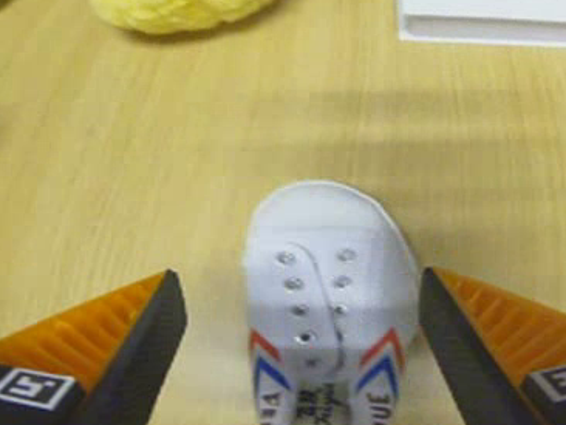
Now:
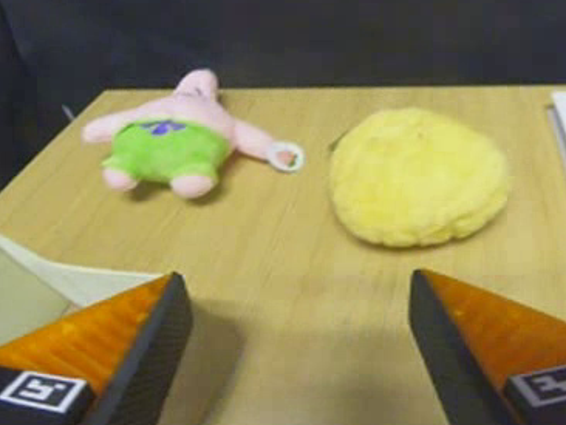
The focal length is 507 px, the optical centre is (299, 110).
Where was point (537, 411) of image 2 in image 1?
on the gripper
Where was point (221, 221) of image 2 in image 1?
[3, 29]
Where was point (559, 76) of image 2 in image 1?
out of view
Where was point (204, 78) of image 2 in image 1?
out of view
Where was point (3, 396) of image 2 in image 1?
on the gripper
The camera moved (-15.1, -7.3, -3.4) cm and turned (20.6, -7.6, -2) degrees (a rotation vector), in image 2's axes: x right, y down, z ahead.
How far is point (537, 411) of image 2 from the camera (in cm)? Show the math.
Same point in image 1: it moves with the camera, so can't triangulate
Depth by eye: about 6.8 cm
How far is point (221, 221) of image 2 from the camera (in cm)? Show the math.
Same point in image 1: (3, 29)
Lens distortion: too large to triangulate
Depth by eye: about 48.9 cm
